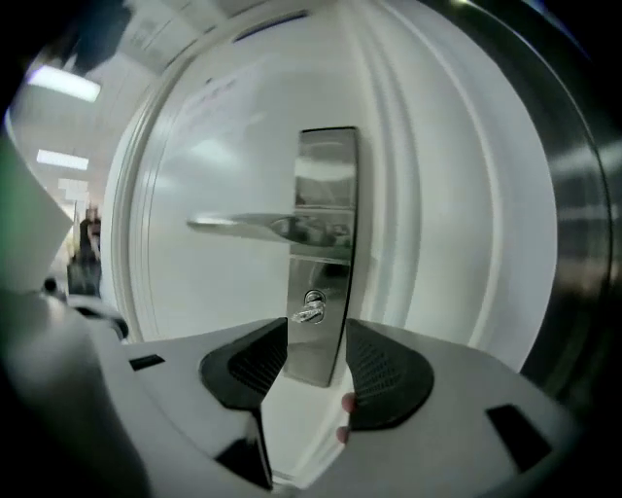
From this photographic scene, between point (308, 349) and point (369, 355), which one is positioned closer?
point (369, 355)

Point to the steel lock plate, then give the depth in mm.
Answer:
(326, 176), 149 mm

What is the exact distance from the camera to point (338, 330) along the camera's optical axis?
14.5 cm

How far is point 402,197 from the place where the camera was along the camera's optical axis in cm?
11.0

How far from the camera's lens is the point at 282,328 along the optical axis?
0.093m

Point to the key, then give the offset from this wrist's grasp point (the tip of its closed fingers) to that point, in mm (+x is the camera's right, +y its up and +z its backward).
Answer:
[308,314], offset (3, -20, -45)

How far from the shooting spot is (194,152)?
8.15 inches

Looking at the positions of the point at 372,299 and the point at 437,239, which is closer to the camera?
the point at 437,239

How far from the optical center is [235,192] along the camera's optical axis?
18.4cm

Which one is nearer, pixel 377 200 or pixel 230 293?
pixel 377 200

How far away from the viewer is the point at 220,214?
191 millimetres

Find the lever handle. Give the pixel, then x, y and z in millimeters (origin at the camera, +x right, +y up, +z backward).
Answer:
(252,227), at (-44, 15, -103)

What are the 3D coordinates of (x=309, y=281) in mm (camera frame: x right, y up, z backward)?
(-3, -35, -152)

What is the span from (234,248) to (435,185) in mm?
234

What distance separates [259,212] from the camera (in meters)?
0.176

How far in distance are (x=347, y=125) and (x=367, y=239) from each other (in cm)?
13.9

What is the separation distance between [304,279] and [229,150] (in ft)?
0.735

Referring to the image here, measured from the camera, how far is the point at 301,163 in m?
0.155

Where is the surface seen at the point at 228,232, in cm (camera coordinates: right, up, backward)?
(-6.9, 1.3, -11.2)

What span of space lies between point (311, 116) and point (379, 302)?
0.766ft
